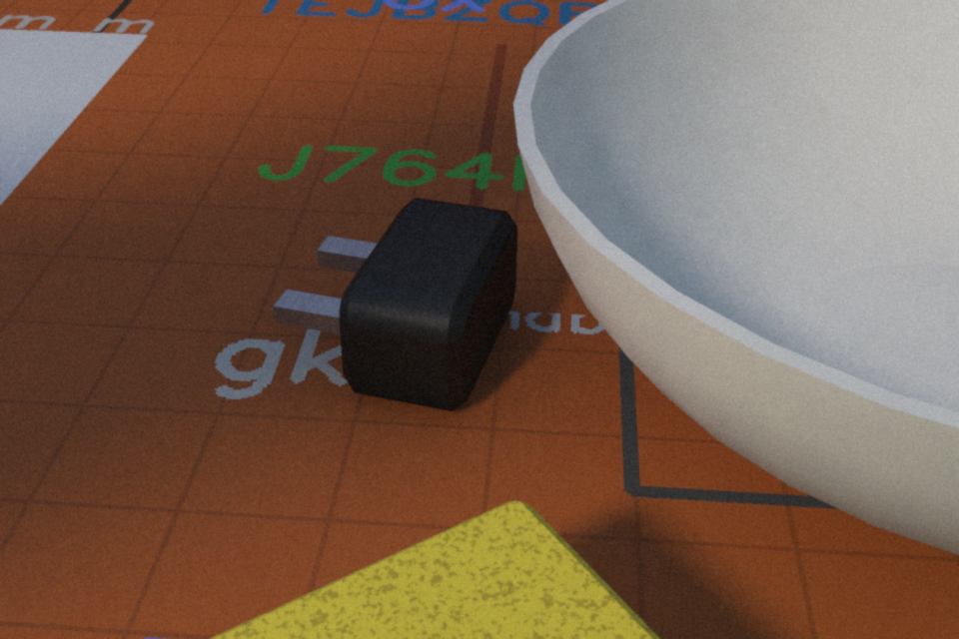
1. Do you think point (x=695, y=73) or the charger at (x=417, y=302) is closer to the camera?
charger at (x=417, y=302)
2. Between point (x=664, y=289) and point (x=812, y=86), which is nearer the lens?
point (x=664, y=289)
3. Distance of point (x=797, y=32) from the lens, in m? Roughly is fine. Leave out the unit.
0.27
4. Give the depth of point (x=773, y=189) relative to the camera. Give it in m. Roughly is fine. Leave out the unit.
0.27
